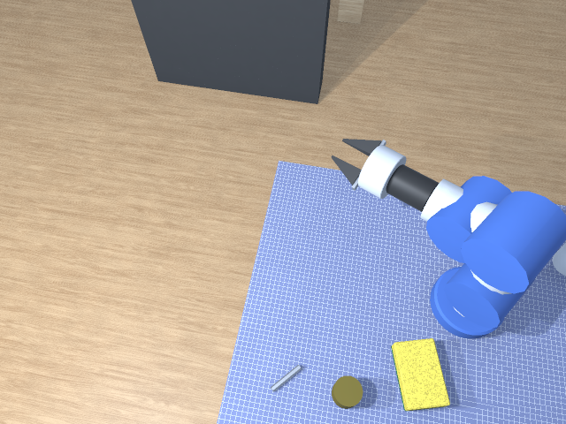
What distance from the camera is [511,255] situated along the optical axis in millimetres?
579

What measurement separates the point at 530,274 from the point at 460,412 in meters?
0.32

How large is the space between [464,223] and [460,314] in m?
0.21

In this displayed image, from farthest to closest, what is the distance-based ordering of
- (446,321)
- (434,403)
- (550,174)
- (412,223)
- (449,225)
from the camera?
(550,174)
(412,223)
(446,321)
(434,403)
(449,225)

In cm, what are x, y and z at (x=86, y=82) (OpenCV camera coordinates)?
(-90.4, -59.5, 211.4)

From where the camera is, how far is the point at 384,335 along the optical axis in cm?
82.9

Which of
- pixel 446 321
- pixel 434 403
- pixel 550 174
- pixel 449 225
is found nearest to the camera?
pixel 449 225

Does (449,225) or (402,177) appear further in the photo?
(402,177)

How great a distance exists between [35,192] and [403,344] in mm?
1620

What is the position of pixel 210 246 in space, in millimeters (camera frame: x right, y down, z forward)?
(-271, 128, 1727)

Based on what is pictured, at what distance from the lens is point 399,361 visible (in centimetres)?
77.8

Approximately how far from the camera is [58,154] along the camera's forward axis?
6.321 feet

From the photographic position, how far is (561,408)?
2.529ft

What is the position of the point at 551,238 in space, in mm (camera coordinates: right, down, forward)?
(349, 35, 598)

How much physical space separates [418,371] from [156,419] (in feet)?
3.28

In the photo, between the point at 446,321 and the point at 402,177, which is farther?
the point at 446,321

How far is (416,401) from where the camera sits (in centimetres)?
74.9

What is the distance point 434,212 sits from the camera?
2.391 ft

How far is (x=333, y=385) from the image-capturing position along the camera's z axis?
76.8 cm

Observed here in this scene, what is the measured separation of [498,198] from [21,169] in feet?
6.06

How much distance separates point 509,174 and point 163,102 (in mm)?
1510

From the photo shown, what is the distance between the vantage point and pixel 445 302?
821 mm

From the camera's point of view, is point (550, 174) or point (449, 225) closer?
point (449, 225)
